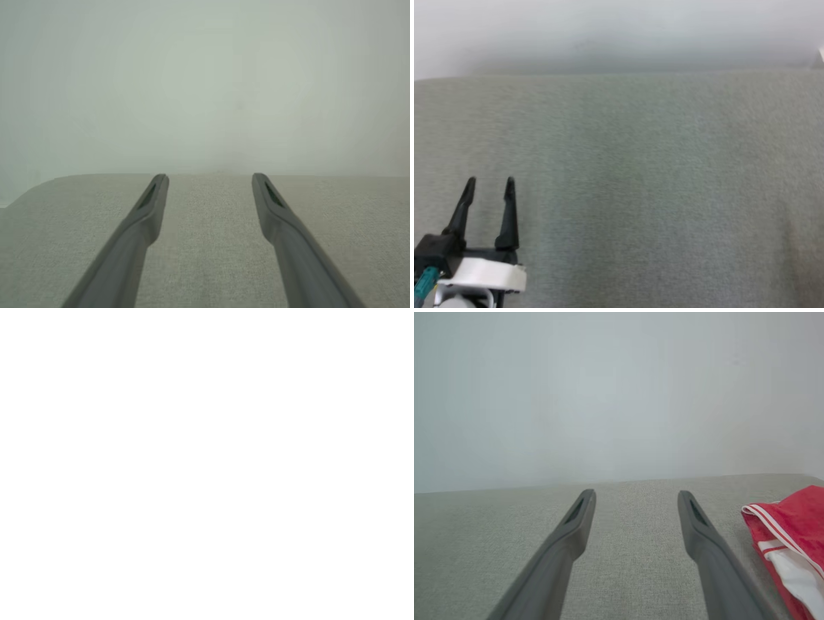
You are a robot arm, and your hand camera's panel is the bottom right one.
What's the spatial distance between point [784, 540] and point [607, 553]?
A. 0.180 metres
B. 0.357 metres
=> A
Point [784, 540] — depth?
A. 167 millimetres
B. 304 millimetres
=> A
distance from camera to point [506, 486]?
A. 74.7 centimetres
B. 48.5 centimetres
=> A
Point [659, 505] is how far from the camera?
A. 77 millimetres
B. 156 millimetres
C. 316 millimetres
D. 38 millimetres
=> C
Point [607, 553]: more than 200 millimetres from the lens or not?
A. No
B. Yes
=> B
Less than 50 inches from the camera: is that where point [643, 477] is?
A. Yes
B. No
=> A
